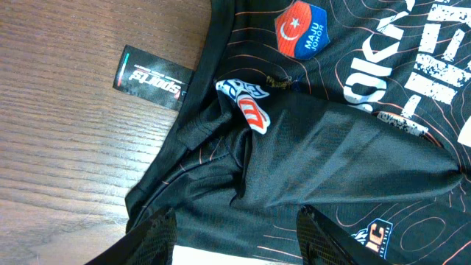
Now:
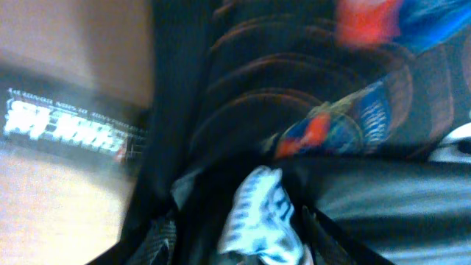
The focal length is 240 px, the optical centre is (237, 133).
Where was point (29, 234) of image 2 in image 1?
[109, 201]
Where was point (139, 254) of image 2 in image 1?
on the gripper
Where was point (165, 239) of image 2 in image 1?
on the gripper
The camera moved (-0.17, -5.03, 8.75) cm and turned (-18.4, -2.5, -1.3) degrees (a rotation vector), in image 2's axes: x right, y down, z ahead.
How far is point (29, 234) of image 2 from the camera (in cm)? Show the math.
In image 1: (109, 201)
Lens distortion: small
Without the rotation = (109, 201) rotated by (18.4, 2.5, 1.3) degrees = (126, 119)
Shift in y = 119 - 234 = -115 px
Pixels from centre = 119 - 133 = -14 px
Depth = (focal length * move down - pixels from centre * move ahead) / shift = (240 * (-5.03) - (-14) * 8.75) / (-115) = (-1207.2 - (-122.5)) / (-115) = -1084.7 / (-115) = 9.4 cm
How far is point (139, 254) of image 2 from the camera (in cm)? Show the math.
In image 1: it moves with the camera, so can't triangulate
Depth by eye: about 6.3 cm
